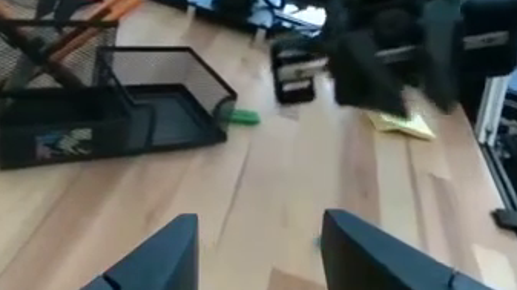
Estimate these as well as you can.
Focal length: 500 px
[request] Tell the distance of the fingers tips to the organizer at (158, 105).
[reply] It's 40.7 cm.
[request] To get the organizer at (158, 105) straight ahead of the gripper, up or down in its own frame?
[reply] It's down.
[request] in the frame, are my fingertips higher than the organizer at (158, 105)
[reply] No.
